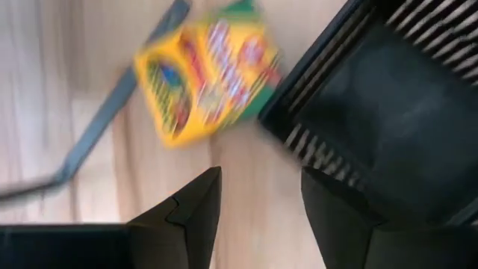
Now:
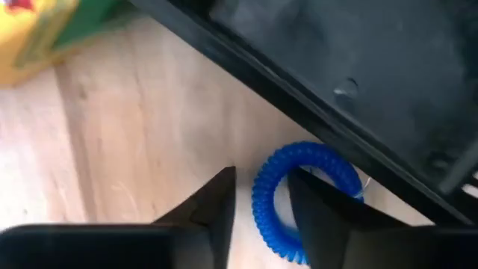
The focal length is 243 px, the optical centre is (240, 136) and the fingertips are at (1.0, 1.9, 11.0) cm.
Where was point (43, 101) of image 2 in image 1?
[200, 152]
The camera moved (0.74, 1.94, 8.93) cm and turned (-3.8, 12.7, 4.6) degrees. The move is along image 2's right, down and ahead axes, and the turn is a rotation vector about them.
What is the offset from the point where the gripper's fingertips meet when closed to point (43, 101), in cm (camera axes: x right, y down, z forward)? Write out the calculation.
Match in image 1: (200, 152)
Lens distortion: small
With the camera's turn undone = (200, 152) rotated by (3.8, -12.7, -4.6) degrees = (143, 142)
Disparity in x = 143 − 43 = 100 px
Pixels from centre = 143 − 240 = -97 px
Depth = (focal length × move right − pixels from centre × move ahead) / disparity = (243 × 0.74 − (-97) × 8.93) / 100 = (179.82 − (-866.21)) / 100 = 1046.03 / 100 = 10.5 cm
Right of the camera ≈ -8.7 cm
Down from the camera ≈ -1.6 cm
Offset = (right, down, depth) − fingertips = (-8.7, -1.6, 10.5) − (1.0, 1.9, 11.0) = (-9.7, -3.5, -0.5) cm
Would the fingertips close on that exact spot? no
